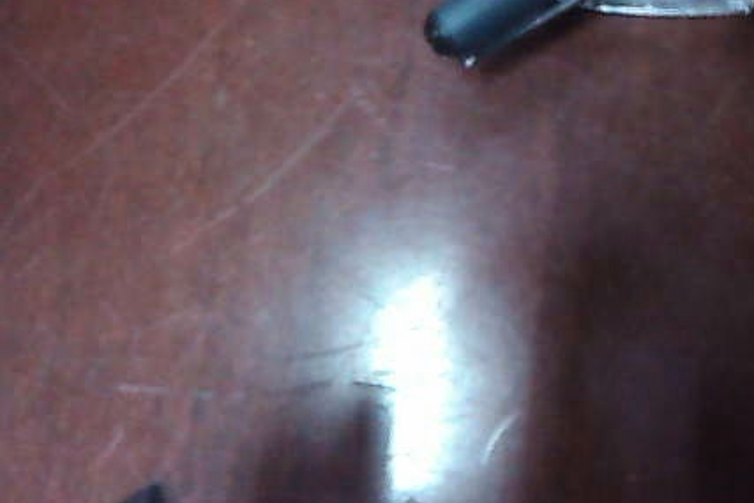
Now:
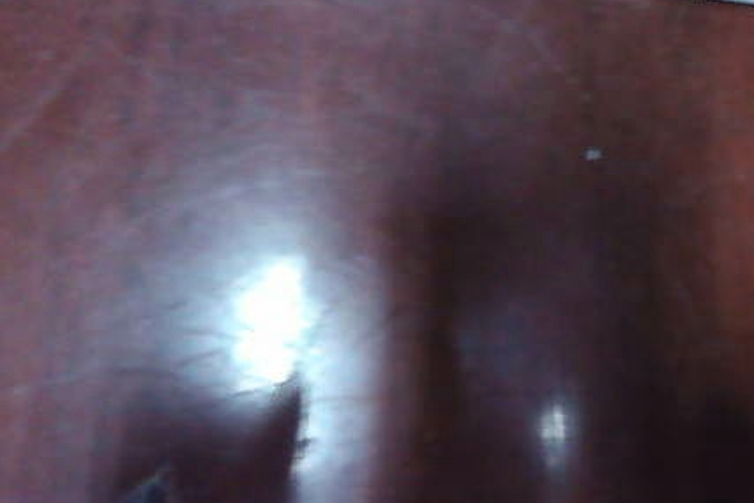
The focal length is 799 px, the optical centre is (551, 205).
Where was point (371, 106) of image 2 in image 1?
[598, 156]
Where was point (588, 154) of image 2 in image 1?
out of view
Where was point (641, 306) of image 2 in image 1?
out of view
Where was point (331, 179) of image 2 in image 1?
[557, 221]
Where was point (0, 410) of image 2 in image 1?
[260, 406]
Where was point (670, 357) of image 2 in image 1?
out of view
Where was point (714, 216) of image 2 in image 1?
out of view
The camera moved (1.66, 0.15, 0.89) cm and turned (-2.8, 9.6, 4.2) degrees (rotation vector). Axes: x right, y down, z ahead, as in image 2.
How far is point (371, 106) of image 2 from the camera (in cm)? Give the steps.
Same point in image 1: (598, 156)
Lens distortion: small
Corrected for the turn = (598, 156) rotated by (2.8, -9.6, -4.2) degrees = (459, 118)
Shift in x = 459 − 371 = 88 px
Pixels from centre = 459 − 551 = -92 px
Depth = (focal length × move right − pixels from centre × move ahead) / shift = (799 × 1.66 − (-92) × 0.89) / 88 = (1326.34 − (-81.88)) / 88 = 1408.22 / 88 = 16.0 cm
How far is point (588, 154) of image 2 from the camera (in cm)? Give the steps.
Same point in image 1: out of view, so can't triangulate
Depth ≈ 16.9 cm
